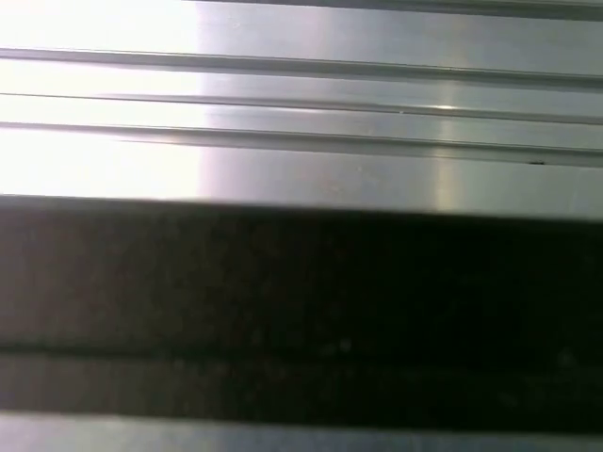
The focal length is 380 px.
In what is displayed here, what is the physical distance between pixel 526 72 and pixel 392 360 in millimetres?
167

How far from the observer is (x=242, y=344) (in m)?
0.132

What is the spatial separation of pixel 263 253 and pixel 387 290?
0.046m

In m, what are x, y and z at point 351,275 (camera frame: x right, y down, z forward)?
(0.019, 0.016, 0.134)

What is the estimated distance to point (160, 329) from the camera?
0.159 metres

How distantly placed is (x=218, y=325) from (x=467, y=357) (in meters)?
0.090

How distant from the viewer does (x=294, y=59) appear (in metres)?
0.197

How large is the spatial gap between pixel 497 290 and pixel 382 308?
42 millimetres

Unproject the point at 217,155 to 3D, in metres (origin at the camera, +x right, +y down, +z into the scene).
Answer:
(-0.044, -0.039, 0.199)

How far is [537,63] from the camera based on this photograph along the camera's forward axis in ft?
0.637

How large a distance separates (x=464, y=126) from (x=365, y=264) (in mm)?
111

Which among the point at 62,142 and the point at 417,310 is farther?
the point at 62,142

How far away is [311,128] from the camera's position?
0.197 metres

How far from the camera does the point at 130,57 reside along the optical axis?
19.8cm

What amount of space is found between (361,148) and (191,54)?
0.103m

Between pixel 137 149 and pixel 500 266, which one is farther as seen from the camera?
pixel 137 149

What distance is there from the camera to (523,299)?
0.134 metres

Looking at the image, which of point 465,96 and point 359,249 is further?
point 465,96

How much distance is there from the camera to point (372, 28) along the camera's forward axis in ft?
0.649

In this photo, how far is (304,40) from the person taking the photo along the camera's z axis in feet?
0.649

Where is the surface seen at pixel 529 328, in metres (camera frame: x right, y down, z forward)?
(0.083, 0.035, 0.133)
